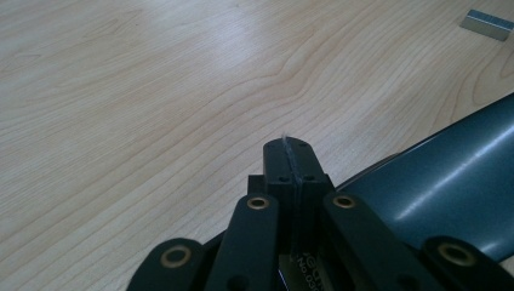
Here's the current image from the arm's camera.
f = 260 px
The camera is 14.9 cm above the work surface.
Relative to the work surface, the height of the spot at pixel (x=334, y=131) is 0.0 cm.
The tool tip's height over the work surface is 4.8 cm.
